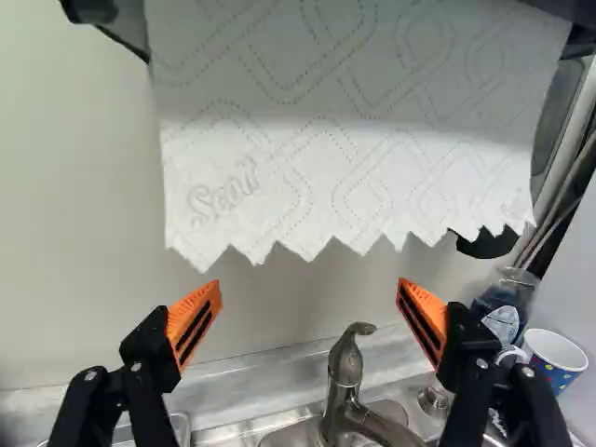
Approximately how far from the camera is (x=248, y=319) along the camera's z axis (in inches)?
14.41

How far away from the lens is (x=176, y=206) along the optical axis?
3.35 inches

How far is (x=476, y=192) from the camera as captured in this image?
0.410ft

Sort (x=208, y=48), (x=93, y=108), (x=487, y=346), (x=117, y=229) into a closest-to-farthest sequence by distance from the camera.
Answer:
(x=208, y=48), (x=487, y=346), (x=93, y=108), (x=117, y=229)

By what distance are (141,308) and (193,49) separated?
0.348 m

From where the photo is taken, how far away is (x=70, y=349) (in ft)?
1.017

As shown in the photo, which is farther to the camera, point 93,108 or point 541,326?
point 541,326

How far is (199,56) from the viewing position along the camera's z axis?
0.263 feet

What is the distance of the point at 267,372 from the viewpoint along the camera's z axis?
0.392 m

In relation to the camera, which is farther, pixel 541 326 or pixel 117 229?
pixel 541 326

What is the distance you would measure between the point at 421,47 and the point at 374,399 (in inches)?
20.40

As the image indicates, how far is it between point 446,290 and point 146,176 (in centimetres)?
54.6

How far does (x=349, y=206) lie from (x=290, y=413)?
44.7cm

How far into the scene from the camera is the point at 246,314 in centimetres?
36.0

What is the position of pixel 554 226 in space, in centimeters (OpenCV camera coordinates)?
(48.1, -0.8, 42.1)

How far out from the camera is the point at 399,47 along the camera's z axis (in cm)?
9.6

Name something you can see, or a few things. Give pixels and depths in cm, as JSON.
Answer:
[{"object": "faucet", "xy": [347, 373], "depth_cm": 29.2}, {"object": "paper towel", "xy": [345, 140], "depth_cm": 10.1}]

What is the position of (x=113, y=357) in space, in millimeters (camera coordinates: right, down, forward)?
(-293, 192, 332)
